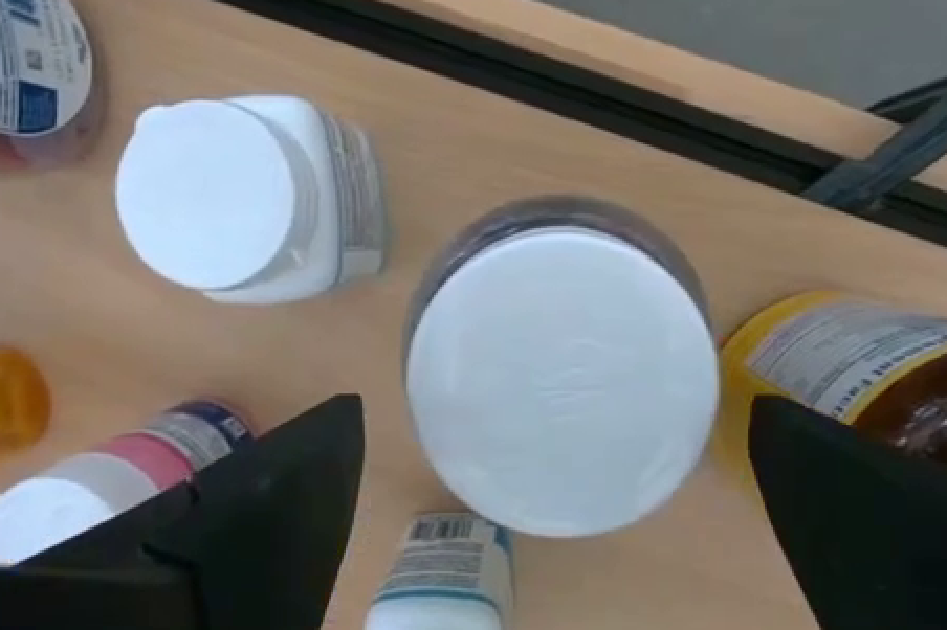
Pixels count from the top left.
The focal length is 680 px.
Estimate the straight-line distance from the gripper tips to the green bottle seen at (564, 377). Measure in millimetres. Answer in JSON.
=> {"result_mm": 8}
